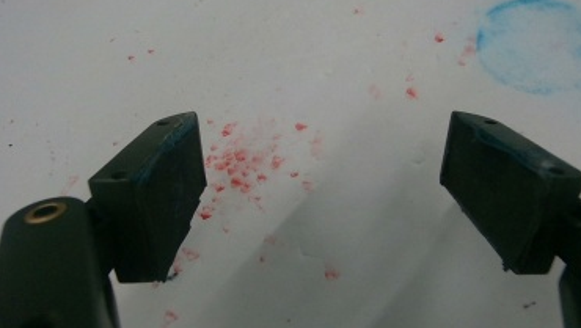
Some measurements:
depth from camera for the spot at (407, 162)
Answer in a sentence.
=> The distance between the lens and the spot at (407, 162) is 12.0 centimetres.
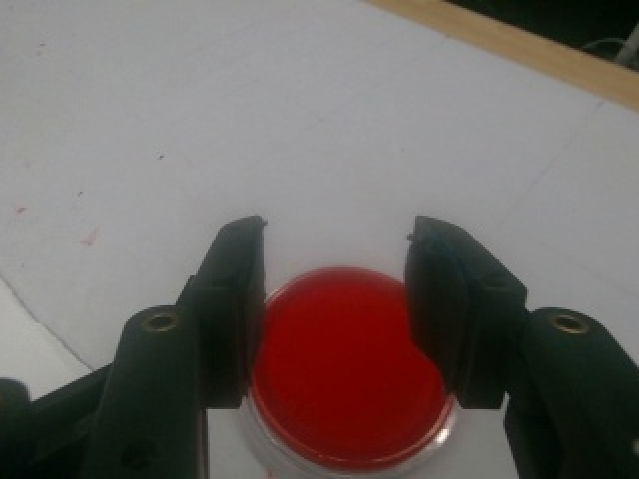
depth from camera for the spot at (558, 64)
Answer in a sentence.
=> The distance between the lens and the spot at (558, 64) is 35.5 centimetres.
